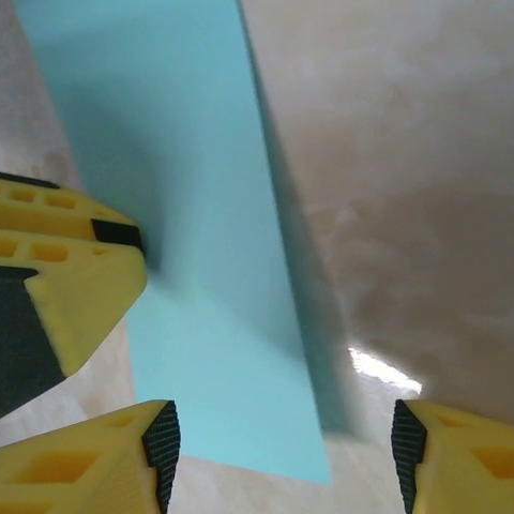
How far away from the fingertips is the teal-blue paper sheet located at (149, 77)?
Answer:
Around 11.5 cm
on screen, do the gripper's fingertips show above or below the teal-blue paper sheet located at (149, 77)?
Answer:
Below
